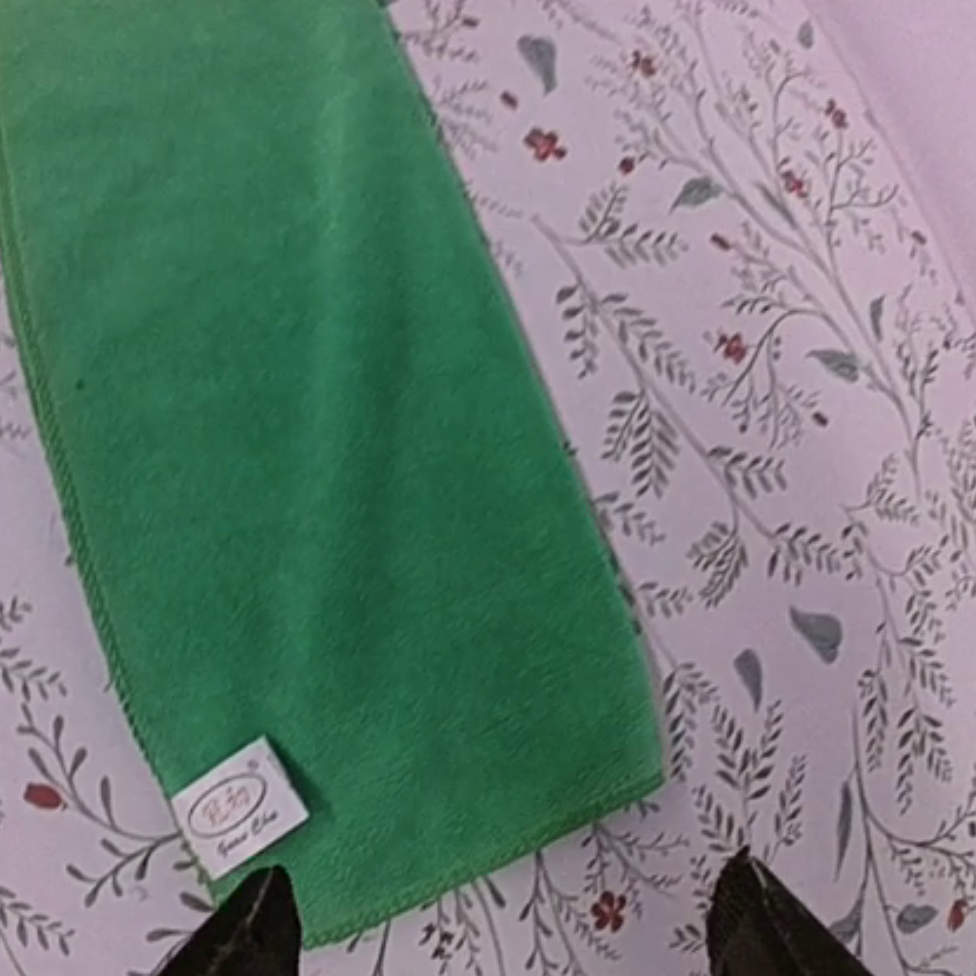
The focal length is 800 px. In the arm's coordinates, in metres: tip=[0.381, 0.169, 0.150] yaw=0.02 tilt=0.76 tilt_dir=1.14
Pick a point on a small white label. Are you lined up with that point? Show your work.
Small white label: pixel (243, 805)
Spot straight below the gripper: (330, 784)
Gap right in the picture ≈ -0.023 m
Gap up in the picture ≈ -0.006 m
Picture right, in the arm's axes = (cos(yaw), sin(yaw)) = (cos(0.02), sin(0.02)) = (1.000, 0.020)
Picture up, in the arm's axes = (-sin(yaw), cos(yaw)) = (-0.020, 1.000)
Move = gap right × picture right + gap up × picture up = -0.023 × (1.000, 0.020) + (-0.006) × (-0.020, 1.000) = (-0.023, -0.006) m
New position = tip + move = (0.381, 0.169) + (-0.023, -0.006) = (0.358, 0.163) m
Length of the move = √((-0.023)² + (-0.006)²) = 0.024 m
Lined up (within 0.02 m)? 0.024 ≥ 0.02, so no
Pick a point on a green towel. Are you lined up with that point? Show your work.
Green towel: pixel (342, 556)
Spot straight below the gripper: (330, 784)
Gap right in the picture ≈ 0.004 m
Gap up in the picture ≈ 0.065 m
Picture right, in the arm's axes = (cos(yaw), sin(yaw)) = (cos(0.02), sin(0.02)) = (1.000, 0.020)
Picture up, in the arm's axes = (-sin(yaw), cos(yaw)) = (-0.020, 1.000)
Move = gap right × picture right + gap up × picture up = 0.004 × (1.000, 0.020) + 0.065 × (-0.020, 1.000) = (0.003, 0.065) m
New position = tip + move = (0.381, 0.169) + (0.003, 0.065) = (0.384, 0.234) m
Length of the move = √(0.003² + 0.065²) = 0.065 m
Lined up (within 0.02 m)? 0.065 ≥ 0.02, so no
